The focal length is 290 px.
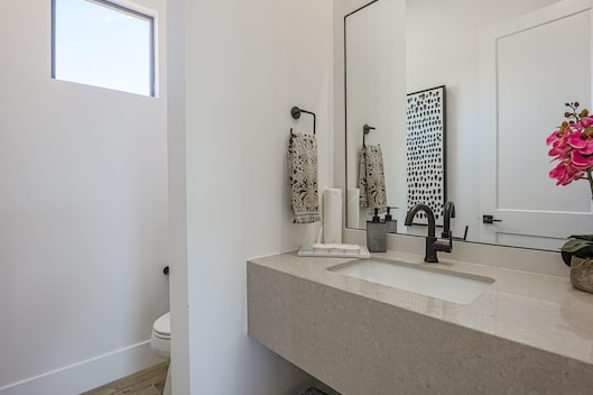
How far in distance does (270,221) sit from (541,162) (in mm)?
1068

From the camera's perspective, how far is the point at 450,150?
1.31 metres

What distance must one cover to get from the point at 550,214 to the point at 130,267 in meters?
2.30

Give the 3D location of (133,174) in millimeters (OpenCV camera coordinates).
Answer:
(-1156, -162, 2000)

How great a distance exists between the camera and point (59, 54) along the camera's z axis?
1.78 metres

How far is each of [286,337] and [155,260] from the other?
1420mm

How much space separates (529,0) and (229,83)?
116cm

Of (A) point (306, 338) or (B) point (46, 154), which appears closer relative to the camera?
(A) point (306, 338)

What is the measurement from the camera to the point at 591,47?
3.27 ft

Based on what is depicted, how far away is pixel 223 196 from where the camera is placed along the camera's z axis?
46.5 inches

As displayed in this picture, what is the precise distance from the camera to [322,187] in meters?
1.65

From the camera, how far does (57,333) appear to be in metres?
1.69

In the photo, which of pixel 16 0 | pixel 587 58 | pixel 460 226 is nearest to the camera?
pixel 587 58

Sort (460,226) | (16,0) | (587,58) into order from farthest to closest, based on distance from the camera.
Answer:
(16,0), (460,226), (587,58)

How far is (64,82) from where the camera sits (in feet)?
5.63

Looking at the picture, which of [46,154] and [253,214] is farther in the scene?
[46,154]

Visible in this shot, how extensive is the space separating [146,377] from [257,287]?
138 cm

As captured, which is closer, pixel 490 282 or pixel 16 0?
pixel 490 282

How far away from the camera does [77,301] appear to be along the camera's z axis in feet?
5.78

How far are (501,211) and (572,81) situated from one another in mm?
487

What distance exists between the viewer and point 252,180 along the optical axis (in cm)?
129

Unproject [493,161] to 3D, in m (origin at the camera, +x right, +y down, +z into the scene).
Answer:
(0.78, -0.14, 1.19)

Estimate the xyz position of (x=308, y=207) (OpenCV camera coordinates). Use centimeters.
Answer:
(6, 5, 143)
